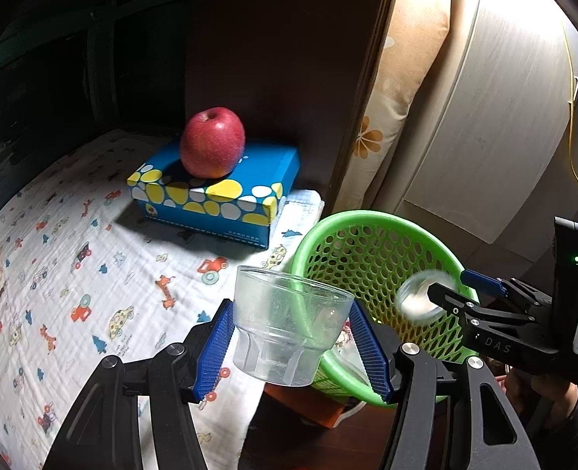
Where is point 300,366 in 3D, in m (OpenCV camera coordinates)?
(0.005, 0.064, 0.103)

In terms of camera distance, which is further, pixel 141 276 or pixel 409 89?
pixel 409 89

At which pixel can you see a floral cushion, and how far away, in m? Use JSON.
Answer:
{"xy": [391, 108], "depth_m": 0.522}

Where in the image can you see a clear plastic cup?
[287, 328]

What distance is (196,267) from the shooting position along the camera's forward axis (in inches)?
11.45

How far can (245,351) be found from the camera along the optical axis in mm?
105

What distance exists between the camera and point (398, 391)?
60mm

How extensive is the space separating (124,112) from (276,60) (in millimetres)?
604

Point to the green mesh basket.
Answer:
[368,232]

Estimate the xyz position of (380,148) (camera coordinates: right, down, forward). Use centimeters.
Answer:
(26.0, -24.9, 61.4)

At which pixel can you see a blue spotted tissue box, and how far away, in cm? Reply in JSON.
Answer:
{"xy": [213, 196], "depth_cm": 26.5}

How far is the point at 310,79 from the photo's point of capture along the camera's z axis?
0.940 ft

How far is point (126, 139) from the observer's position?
534 millimetres

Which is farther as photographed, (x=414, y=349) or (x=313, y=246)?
(x=313, y=246)

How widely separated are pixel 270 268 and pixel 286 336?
0.202 metres

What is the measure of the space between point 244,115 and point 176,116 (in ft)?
1.016

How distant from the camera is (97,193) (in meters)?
0.370

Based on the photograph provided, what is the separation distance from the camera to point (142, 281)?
0.878 ft

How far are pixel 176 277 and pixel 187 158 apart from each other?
0.485ft

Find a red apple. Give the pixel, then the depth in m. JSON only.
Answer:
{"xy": [212, 143], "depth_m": 0.240}

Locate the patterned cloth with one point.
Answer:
[79, 270]

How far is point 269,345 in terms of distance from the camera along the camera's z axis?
10.2 centimetres

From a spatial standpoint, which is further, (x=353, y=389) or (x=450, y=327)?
(x=450, y=327)
